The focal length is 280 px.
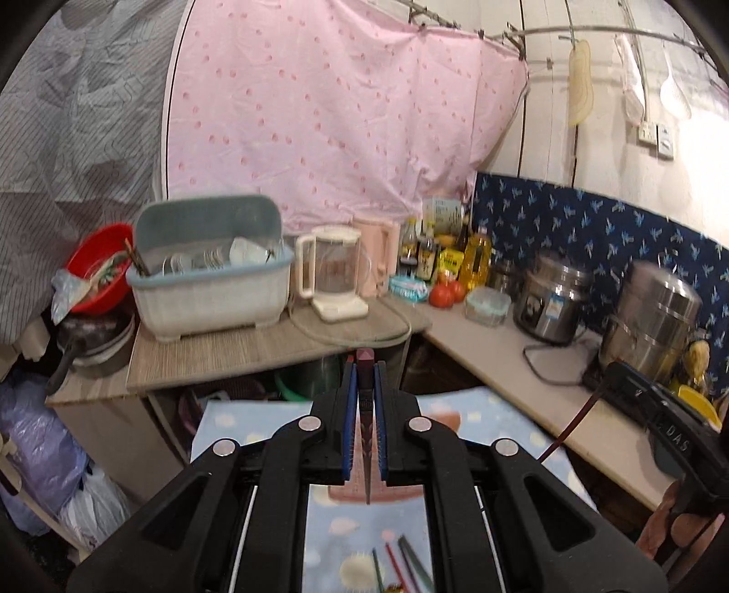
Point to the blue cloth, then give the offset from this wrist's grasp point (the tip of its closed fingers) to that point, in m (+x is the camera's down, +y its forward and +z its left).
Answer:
(255, 424), offset (0.209, 0.335, 0.208)

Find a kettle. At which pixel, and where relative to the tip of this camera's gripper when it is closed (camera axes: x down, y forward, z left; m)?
[335, 274], offset (-0.095, 0.629, 0.080)

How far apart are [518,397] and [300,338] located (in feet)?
1.744

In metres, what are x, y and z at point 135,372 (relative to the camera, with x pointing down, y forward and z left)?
(0.161, 0.429, 0.487)

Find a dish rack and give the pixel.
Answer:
[210,269]

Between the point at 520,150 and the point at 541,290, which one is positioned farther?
the point at 520,150

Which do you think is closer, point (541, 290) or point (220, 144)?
point (220, 144)

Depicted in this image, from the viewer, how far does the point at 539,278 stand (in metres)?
0.755

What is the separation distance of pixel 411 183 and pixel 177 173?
85.9cm

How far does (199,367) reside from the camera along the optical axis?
1.633 feet

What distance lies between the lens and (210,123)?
577 mm

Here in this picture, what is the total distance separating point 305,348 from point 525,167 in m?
1.206

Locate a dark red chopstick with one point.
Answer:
(366, 411)

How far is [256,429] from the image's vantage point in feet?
1.494

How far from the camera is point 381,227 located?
807 millimetres

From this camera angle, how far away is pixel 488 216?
1.202 meters

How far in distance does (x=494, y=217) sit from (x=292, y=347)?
41.91 inches

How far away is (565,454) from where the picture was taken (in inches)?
16.58

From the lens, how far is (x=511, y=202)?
1062 millimetres

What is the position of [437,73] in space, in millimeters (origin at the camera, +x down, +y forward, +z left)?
(-903, 843, -291)

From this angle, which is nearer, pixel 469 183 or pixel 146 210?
pixel 146 210
